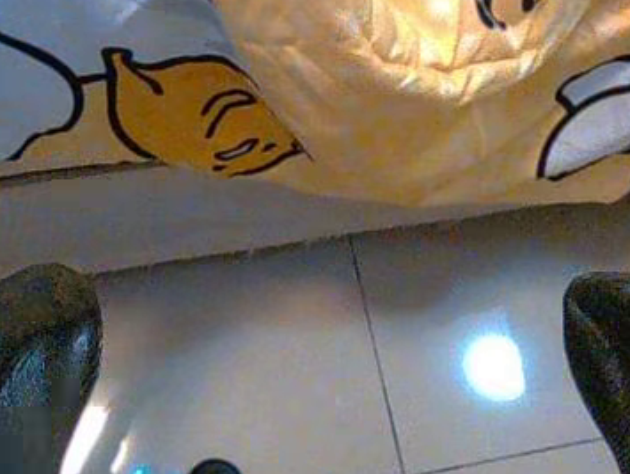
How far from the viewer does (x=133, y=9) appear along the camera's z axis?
32.0 cm

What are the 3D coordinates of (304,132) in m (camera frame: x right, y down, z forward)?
(-0.006, -0.056, 0.387)

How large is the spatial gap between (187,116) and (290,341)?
1.198 ft

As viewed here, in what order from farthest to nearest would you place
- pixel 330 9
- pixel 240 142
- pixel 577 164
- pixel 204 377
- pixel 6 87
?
pixel 204 377 → pixel 577 164 → pixel 240 142 → pixel 6 87 → pixel 330 9

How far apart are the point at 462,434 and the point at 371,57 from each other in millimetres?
506

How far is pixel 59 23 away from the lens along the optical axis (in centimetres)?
32.0

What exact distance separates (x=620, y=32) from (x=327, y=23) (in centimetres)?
22.3

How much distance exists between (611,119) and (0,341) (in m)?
0.49

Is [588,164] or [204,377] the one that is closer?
[588,164]

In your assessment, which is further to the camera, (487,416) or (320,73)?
(487,416)

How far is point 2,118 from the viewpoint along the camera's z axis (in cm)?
36.9

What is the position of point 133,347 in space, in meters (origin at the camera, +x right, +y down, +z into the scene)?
(-0.180, 0.110, 0.709)

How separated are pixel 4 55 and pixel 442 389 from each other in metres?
0.54

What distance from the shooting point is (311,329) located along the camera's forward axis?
733 mm

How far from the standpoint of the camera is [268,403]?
708 millimetres

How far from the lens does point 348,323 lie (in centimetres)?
73.8

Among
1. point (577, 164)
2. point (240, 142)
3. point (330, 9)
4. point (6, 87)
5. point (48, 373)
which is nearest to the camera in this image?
point (48, 373)

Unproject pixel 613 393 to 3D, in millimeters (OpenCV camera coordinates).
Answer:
(38, 20, 95)

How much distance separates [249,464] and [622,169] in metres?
0.42

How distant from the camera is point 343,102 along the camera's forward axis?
0.34m

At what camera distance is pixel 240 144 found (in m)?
0.44

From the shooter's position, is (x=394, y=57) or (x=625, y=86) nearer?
(x=394, y=57)

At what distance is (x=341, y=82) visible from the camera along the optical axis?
12.46 inches
